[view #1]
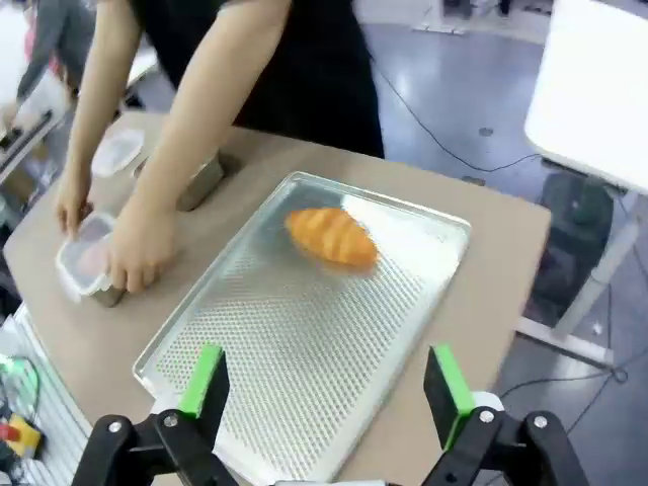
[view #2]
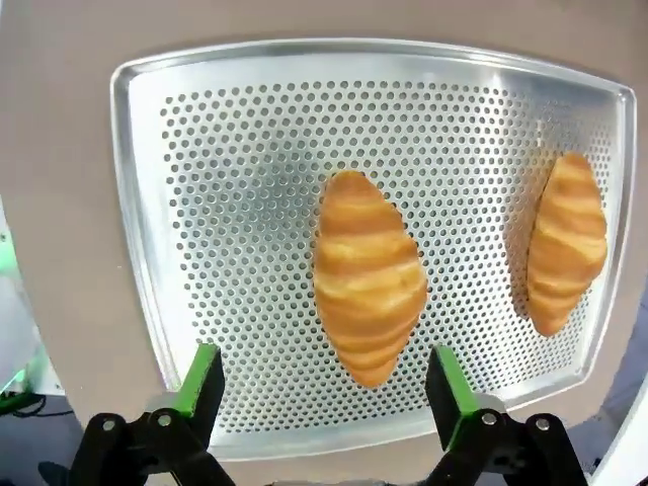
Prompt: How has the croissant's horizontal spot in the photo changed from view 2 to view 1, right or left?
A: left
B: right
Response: A

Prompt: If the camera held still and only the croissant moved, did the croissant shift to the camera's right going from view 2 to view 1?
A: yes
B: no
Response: B

